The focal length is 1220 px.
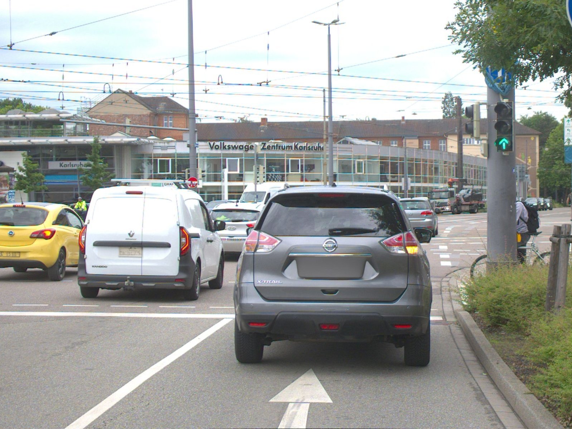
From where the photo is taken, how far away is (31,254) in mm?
22403

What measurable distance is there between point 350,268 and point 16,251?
13180 mm

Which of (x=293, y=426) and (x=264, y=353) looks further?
(x=264, y=353)

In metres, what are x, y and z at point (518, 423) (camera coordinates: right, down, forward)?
(1.64, 1.46, 8.63)

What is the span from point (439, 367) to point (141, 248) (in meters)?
7.82

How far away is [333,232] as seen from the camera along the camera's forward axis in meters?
10.4

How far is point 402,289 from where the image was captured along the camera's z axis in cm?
1039

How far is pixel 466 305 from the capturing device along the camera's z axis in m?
18.6

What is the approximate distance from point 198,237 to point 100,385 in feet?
26.7

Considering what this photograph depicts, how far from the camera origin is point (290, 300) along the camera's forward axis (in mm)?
10470

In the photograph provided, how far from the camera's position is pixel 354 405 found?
930 centimetres

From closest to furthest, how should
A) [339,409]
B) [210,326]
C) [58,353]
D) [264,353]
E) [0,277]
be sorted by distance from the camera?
[339,409], [264,353], [58,353], [210,326], [0,277]

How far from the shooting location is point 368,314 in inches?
405

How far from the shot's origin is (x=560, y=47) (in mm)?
10098

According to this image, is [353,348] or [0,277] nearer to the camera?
[353,348]

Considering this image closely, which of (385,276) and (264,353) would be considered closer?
(385,276)

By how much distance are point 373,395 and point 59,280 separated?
45.4 feet

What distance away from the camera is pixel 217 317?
53.3 ft

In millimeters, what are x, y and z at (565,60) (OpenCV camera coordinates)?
(2644, -1449, 11571)

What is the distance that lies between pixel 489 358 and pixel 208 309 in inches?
242

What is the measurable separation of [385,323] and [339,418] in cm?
171

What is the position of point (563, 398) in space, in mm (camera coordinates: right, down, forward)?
(2026, 1329, 8913)

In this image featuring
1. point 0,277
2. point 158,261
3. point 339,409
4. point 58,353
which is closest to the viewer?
point 339,409
